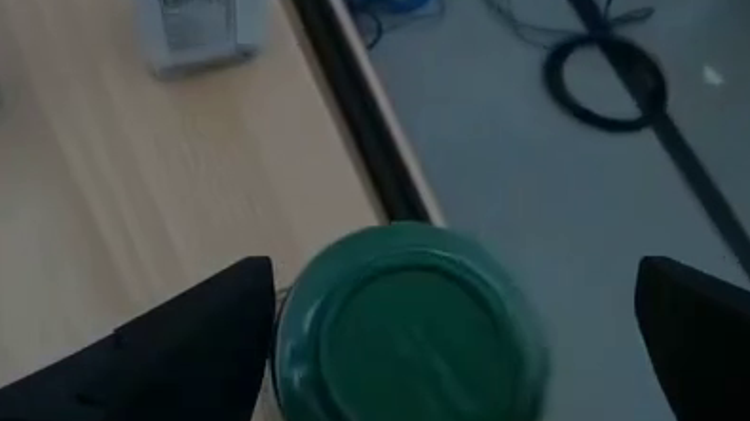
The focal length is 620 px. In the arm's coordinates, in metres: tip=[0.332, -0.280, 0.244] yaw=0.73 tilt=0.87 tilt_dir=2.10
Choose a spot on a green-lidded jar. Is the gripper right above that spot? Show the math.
Green-lidded jar: at (411, 363)
Where the gripper would land: (455, 281)
Offset right in the picture ≈ -0.010 m
Offset up in the picture ≈ -0.016 m
Picture right, in the arm's axes = (cos(yaw), sin(yaw)) = (cos(0.73), sin(0.73)) = (0.745, 0.667)
Picture up, in the arm's axes = (-sin(yaw), cos(yaw)) = (-0.667, 0.745)
Move = offset right × picture right + offset up × picture up = -0.010 × (0.745, 0.667) + (-0.016) × (-0.667, 0.745) = (0.003, -0.019) m
Goal = tip + move = (0.332, -0.280) + (0.003, -0.019) = (0.335, -0.299) m
Length of the move = √(0.003² + (-0.019)²) = 0.019 m
Lined up (within 0.02 m)? 0.019 < 0.02, so yes
